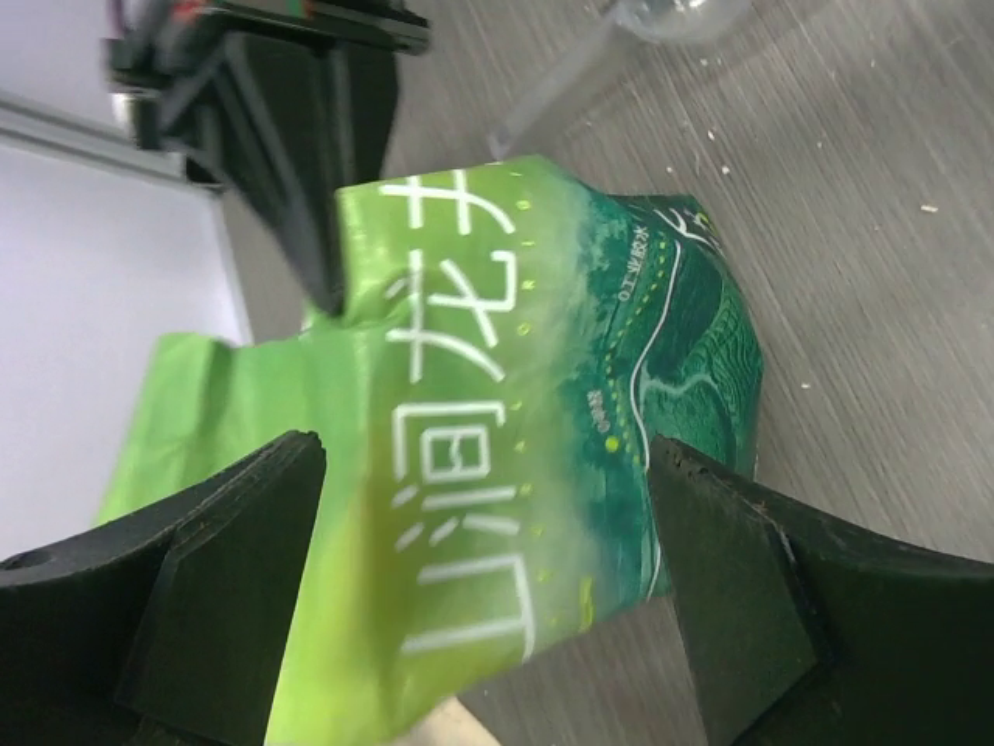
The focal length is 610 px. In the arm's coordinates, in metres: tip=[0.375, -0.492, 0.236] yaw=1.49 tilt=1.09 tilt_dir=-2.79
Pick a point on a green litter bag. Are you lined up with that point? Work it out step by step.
Green litter bag: pixel (539, 322)
Where the gripper would land, going straight down: (607, 441)
Error right in the image ≈ -0.015 m
Error up in the image ≈ 0.039 m
Image right, in the arm's axes = (cos(yaw), sin(yaw)) = (cos(1.49), sin(1.49)) = (0.081, 0.997)
Image up, in the arm's axes = (-sin(yaw), cos(yaw)) = (-0.997, 0.081)
Move = error right * image right + error up * image up = -0.015 * (0.081, 0.997) + 0.039 * (-0.997, 0.081) = (-0.040, -0.012) m
Target = tip + move = (0.375, -0.492) + (-0.040, -0.012) = (0.335, -0.504) m
Distance to move = sqrt((-0.040)^2 + (-0.012)^2) = 0.042 m
Lined up (within 0.02 m)? 0.042 >= 0.02, so no
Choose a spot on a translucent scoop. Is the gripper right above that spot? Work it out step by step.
Translucent scoop: pixel (587, 69)
Where the gripper would land, going straight down: (607, 441)
Error right in the image ≈ -0.079 m
Error up in the image ≈ 0.216 m
Image right, in the arm's axes = (cos(yaw), sin(yaw)) = (cos(1.49), sin(1.49)) = (0.081, 0.997)
Image up, in the arm's axes = (-sin(yaw), cos(yaw)) = (-0.997, 0.081)
Move = error right * image right + error up * image up = -0.079 * (0.081, 0.997) + 0.216 * (-0.997, 0.081) = (-0.222, -0.061) m
Target = tip + move = (0.375, -0.492) + (-0.222, -0.061) = (0.153, -0.553) m
Distance to move = sqrt((-0.222)^2 + (-0.061)^2) = 0.230 m
Lined up (within 0.02 m)? 0.230 >= 0.02, so no
